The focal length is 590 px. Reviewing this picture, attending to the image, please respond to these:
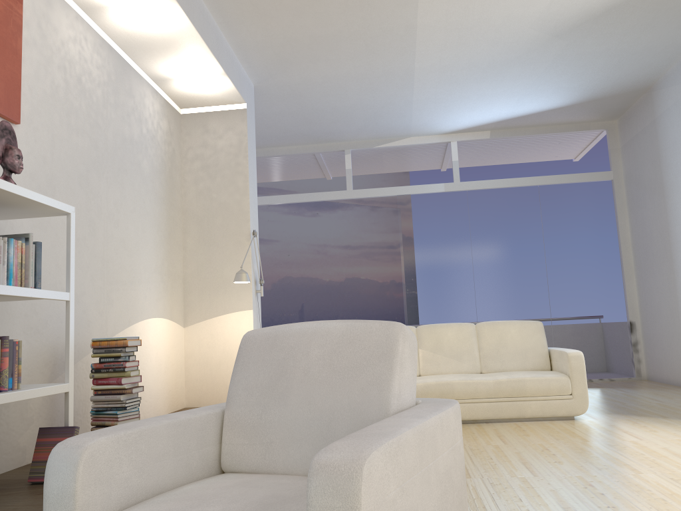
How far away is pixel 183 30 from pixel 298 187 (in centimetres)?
980

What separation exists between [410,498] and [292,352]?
720 mm

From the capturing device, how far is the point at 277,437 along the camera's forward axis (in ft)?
6.13

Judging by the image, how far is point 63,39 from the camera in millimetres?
4018

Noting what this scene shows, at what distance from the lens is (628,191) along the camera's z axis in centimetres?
805

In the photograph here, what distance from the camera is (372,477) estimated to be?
3.94 ft

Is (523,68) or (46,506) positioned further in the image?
(523,68)

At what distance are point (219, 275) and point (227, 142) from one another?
4.52ft

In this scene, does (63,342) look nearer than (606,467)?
No

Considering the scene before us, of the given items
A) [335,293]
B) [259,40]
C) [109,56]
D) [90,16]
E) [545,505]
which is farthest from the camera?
[335,293]

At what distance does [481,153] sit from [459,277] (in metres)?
2.22

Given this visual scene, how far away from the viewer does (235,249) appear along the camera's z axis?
5.96m

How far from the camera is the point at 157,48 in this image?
491 centimetres

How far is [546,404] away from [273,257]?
9.06 metres

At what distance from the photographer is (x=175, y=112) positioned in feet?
19.8

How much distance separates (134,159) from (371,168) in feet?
17.4

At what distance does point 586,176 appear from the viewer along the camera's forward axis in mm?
8245

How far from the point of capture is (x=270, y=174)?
32.4 ft

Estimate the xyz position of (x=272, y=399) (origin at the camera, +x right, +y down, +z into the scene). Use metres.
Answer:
(-0.22, 0.47, 1.92)

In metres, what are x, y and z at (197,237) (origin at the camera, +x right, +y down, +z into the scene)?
(-1.46, -0.18, 6.02)

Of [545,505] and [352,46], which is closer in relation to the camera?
[545,505]

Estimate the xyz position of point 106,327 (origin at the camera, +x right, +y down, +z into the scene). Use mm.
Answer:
(-1730, 533, 4353)

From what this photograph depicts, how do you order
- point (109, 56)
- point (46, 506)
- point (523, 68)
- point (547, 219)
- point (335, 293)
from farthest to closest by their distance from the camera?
point (335, 293) > point (547, 219) > point (523, 68) > point (109, 56) > point (46, 506)
